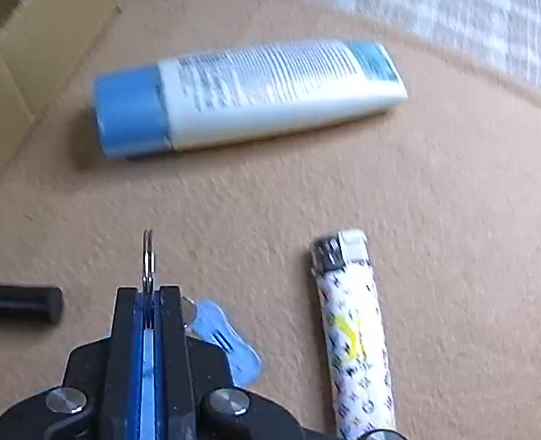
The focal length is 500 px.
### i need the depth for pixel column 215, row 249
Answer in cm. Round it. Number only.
21

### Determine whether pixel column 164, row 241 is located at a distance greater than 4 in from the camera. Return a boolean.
true

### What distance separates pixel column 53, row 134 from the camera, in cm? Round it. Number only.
22

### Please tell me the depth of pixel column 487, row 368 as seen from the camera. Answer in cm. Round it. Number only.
19

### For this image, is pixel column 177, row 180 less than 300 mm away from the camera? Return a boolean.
true

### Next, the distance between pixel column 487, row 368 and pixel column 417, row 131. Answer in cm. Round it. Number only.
11

